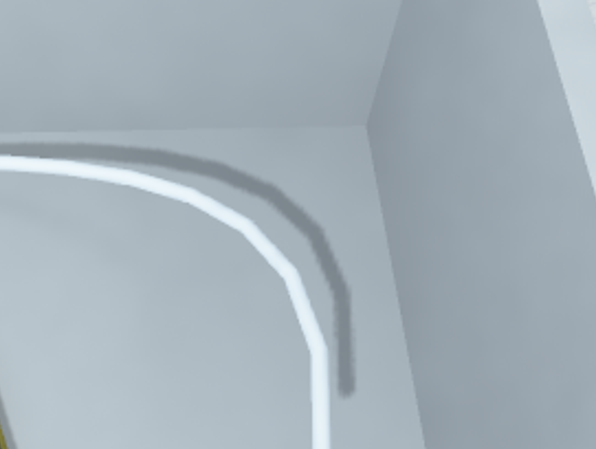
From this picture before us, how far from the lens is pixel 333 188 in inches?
18.93

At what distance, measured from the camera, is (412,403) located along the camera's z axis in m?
0.436

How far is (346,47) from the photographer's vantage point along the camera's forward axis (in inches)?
18.00

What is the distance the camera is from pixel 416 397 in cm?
43.7

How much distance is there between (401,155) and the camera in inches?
17.60

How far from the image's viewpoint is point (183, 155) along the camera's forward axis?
48.0 cm
